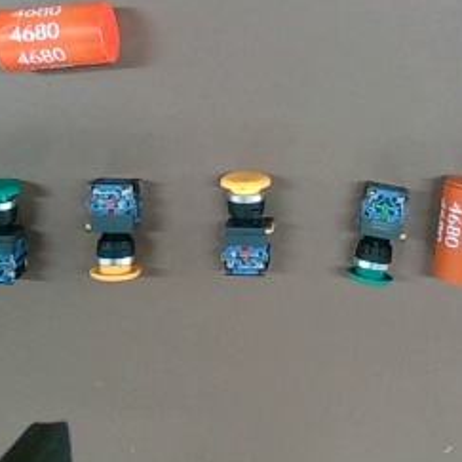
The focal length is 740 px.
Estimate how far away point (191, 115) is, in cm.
58.5
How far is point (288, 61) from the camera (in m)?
0.579
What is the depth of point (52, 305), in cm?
60.9
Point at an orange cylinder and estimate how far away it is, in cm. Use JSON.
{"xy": [44, 35], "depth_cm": 52.7}
